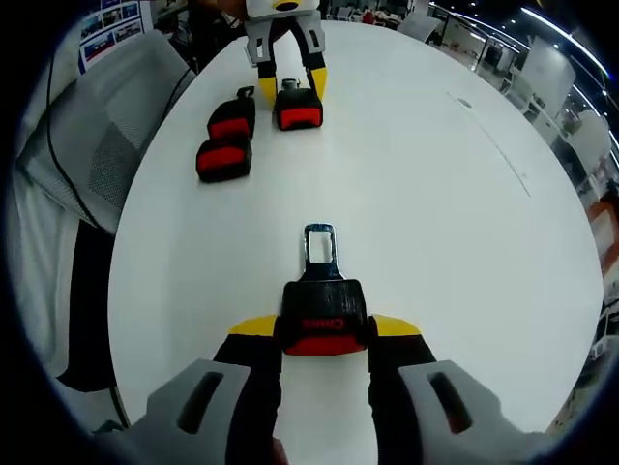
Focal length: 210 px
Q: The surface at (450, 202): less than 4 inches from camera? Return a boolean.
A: False
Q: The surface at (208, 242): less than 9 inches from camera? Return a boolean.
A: True
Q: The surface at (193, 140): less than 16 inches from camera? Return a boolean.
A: True
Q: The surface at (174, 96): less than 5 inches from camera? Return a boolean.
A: False
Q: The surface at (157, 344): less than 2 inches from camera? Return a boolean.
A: False
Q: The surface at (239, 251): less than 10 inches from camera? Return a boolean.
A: True
